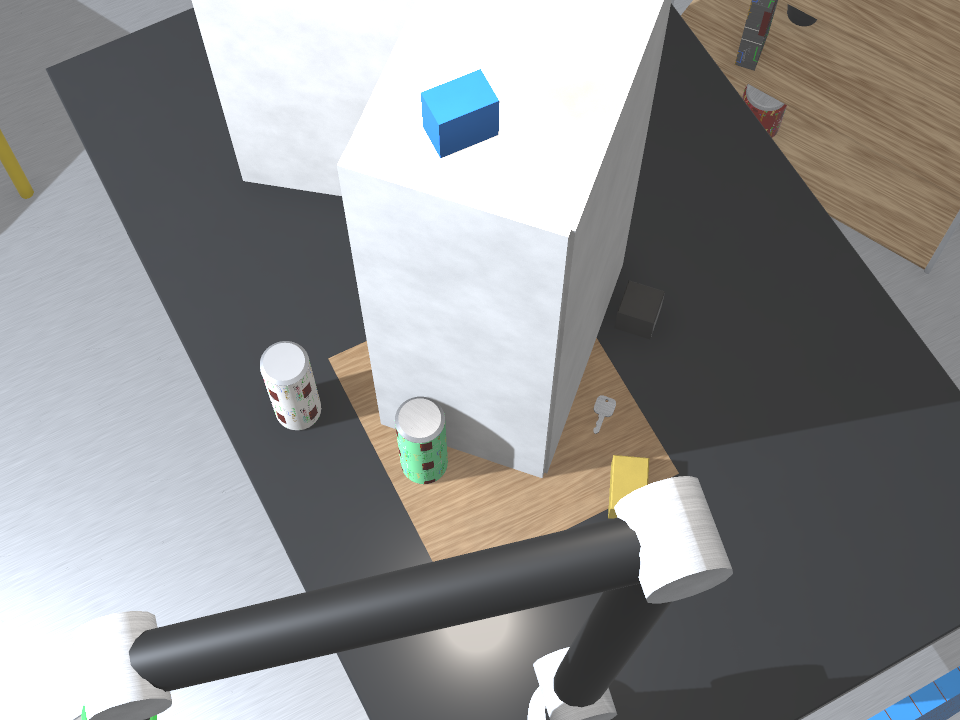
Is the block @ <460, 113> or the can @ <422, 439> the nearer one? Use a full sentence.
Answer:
Between the block @ <460, 113> and the can @ <422, 439>, the one that comes first in depth is the block.
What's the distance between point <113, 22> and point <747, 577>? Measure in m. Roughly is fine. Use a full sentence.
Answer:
The 3D distance between point <113, 22> and point <747, 577> comes to 2.0 m.
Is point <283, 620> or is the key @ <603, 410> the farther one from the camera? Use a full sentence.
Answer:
As for point <283, 620> and the key @ <603, 410>, the farther away is the key @ <603, 410>.
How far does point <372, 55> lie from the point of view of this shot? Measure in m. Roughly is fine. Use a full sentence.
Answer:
The scene depth at point <372, 55> is 1.5 m.
